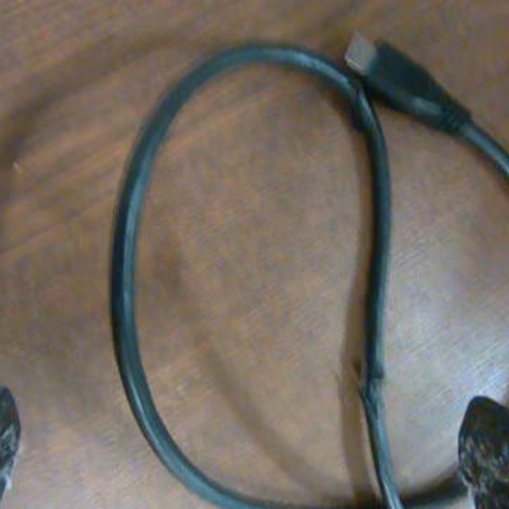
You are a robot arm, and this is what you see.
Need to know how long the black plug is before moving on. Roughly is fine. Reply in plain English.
Lengthwise, the black plug comes in at around 4cm.

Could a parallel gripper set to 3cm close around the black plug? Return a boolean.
true

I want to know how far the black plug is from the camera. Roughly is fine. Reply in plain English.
The z-distance from the camera to the black plug is 14cm.

